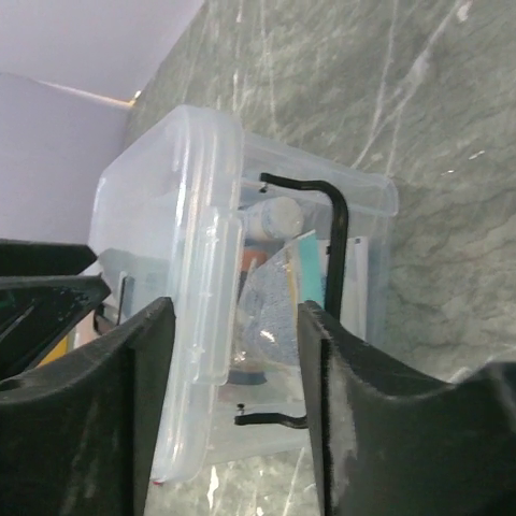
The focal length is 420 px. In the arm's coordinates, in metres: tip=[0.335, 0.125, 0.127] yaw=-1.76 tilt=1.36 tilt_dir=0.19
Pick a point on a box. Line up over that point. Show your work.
Box: pixel (181, 223)
Going straight down, the gripper lands at: (453, 321)
Error right in the image ≈ -0.026 m
Error up in the image ≈ 0.035 m
Image right, in the arm's axes = (cos(yaw), sin(yaw)) = (cos(-1.76), sin(-1.76)) = (-0.188, -0.982)
Image up, in the arm's axes = (-sin(yaw), cos(yaw)) = (0.982, -0.188)
Move = error right × image right + error up × image up = -0.026 × (-0.188, -0.982) + 0.035 × (0.982, -0.188) = (0.039, 0.019) m
Target = tip + move = (0.335, 0.125) + (0.039, 0.019) = (0.374, 0.144) m
Distance to move = √(0.039² + 0.019²) = 0.043 m
Lined up before the move (within 0.02 m)? 0.043 ≥ 0.02, so no
